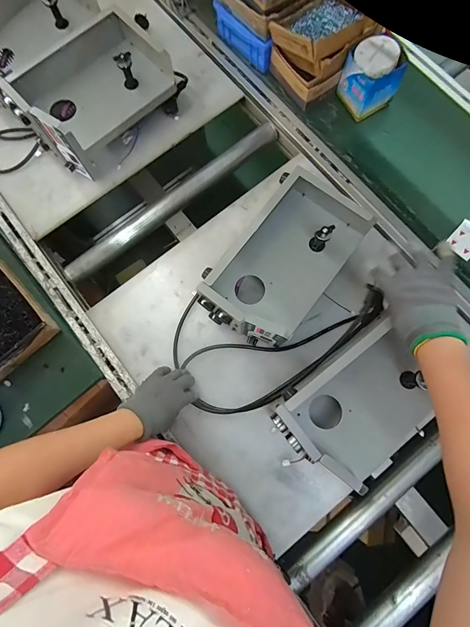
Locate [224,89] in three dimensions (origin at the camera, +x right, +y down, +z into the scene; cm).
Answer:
(-2.5, -53.7, 78.8)

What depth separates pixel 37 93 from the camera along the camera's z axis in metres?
0.654

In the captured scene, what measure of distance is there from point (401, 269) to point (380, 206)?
32.1 cm

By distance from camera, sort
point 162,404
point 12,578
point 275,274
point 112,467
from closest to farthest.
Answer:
point 12,578
point 112,467
point 162,404
point 275,274

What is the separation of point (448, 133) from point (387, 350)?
1.864 feet

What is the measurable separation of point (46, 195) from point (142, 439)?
57.1cm

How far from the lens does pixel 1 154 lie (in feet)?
2.475

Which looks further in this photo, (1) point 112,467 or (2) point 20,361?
(2) point 20,361

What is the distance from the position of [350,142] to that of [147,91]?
0.451m

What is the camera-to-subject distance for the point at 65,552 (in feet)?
0.668

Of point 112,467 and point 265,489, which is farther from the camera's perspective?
point 265,489

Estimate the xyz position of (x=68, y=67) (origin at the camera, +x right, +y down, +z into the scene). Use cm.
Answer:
(-33.6, -49.7, 66.5)

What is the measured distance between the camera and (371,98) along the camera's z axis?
26.87 inches

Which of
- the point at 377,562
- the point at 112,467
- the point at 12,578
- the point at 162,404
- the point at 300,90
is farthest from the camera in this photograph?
the point at 377,562

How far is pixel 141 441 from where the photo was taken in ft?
1.654

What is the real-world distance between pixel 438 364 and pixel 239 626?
32.2 centimetres

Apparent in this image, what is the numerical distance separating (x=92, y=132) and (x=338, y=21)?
552mm

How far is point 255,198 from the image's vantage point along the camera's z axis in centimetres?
71.3

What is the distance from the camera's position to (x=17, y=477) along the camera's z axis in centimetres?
36.8

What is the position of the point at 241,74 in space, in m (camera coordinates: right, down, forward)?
(0.015, -0.572, 0.788)

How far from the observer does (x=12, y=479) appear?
1.192ft

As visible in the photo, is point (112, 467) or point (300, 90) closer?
point (112, 467)

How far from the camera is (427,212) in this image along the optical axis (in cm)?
69.5
